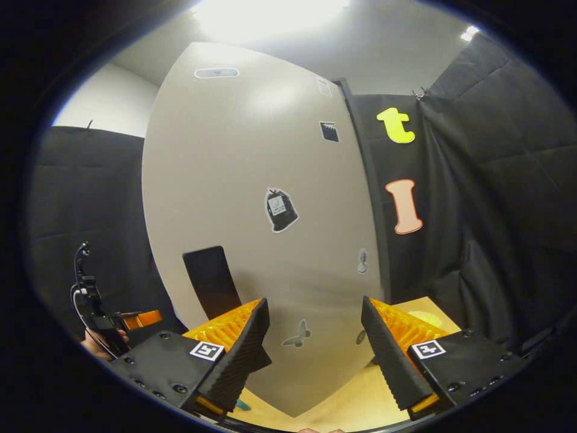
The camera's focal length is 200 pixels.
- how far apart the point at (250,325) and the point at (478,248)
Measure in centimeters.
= 118.6
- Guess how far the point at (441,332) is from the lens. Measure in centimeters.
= 6.1
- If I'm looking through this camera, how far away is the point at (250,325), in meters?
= 0.102
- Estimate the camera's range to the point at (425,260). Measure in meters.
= 0.859
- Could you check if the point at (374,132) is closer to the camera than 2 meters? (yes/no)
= yes
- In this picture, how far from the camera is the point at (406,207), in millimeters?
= 870
